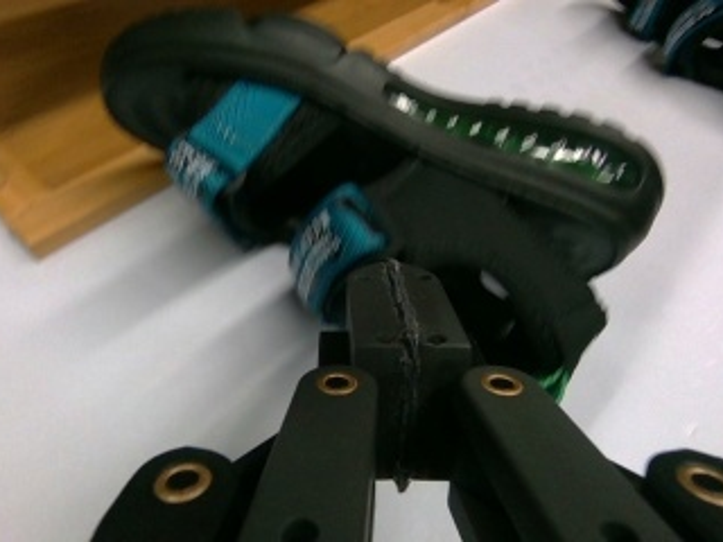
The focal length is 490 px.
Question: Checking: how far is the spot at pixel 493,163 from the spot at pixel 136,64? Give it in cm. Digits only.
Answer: 10.9

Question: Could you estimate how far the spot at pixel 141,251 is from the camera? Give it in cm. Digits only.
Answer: 19.4

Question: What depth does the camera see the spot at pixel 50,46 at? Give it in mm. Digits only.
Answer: 263

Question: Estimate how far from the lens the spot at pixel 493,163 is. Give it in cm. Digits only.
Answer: 13.3

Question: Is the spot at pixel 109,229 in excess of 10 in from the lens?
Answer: no

